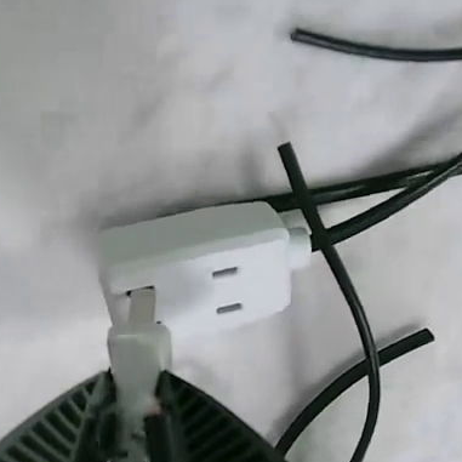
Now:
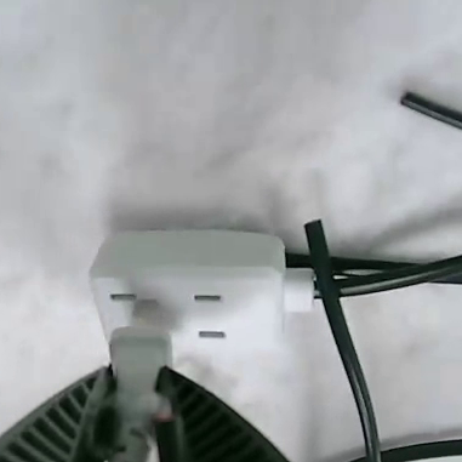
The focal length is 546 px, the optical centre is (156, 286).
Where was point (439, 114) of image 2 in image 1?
[328, 41]
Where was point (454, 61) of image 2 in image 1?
out of view
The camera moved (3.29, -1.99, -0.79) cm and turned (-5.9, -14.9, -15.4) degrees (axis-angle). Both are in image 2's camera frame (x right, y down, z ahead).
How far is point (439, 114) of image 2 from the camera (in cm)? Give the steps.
In image 1: (328, 41)
Lens distortion: small
Corrected for the turn = (328, 41) rotated by (5.9, 14.9, 15.4) degrees = (601, 15)
Disparity in x = 601 − 439 = 162 px
Pixels from centre = 601 − 156 = 445 px
Depth = (focal length × move right − pixels from centre × move ahead) / disparity = (546 × 3.29 − 445 × (-0.79)) / 162 = (1796.34 − (-351.55)) / 162 = 2147.89 / 162 = 13.3 cm
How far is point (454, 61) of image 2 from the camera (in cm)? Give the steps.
In image 1: out of view, so can't triangulate
Depth ≈ 13.0 cm
